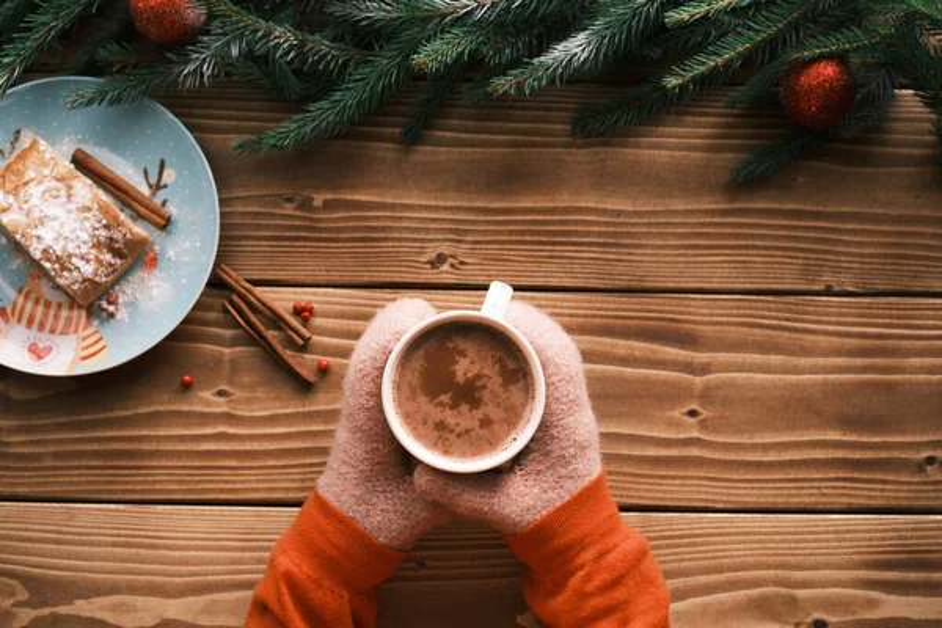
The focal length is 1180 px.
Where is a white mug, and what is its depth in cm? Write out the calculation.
Position in the image: (507, 330)
Endpoints: (445, 470), (498, 281)
Size in pixels = √((498 − 445)² + (470 − 281)²) = 196 px
Real size ≈ 11.6 cm
Depth = focal length × real size / size in pixels = 1180 × 11.6 / 196 = 69.8 cm
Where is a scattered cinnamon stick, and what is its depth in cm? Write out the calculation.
Position in the image: (121, 189)
Endpoints: (73, 153), (168, 223)
Size in pixels = √((168 − 73)² + (223 − 153)²) = 118 px
Real size ≈ 7.9 cm
Depth = focal length × real size / size in pixels = 1180 × 7.9 / 118 = 79.0 cm
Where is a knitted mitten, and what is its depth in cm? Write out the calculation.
Position in the image: (374, 446)
Endpoints: (377, 314), (383, 544)
Size in pixels = √((383 − 377)² + (544 − 314)²) = 230 px
Real size ≈ 14.3 cm
Depth = focal length × real size / size in pixels = 1180 × 14.3 / 230 = 73.4 cm
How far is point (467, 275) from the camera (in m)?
0.798
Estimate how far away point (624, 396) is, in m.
0.798
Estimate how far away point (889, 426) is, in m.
0.803
